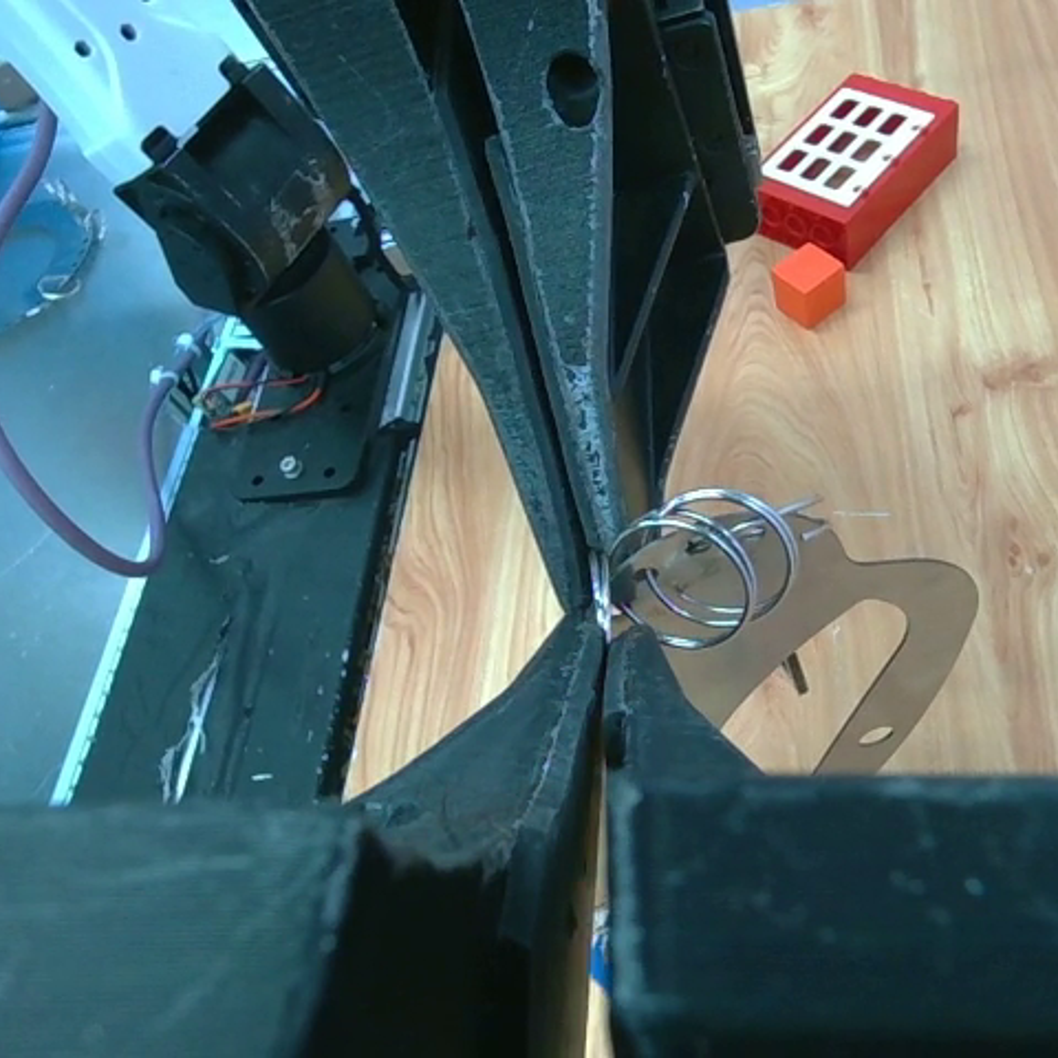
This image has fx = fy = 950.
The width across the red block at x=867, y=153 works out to 67 mm.
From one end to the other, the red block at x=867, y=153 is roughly 103 mm.
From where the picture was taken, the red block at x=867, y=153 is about 462 mm away.
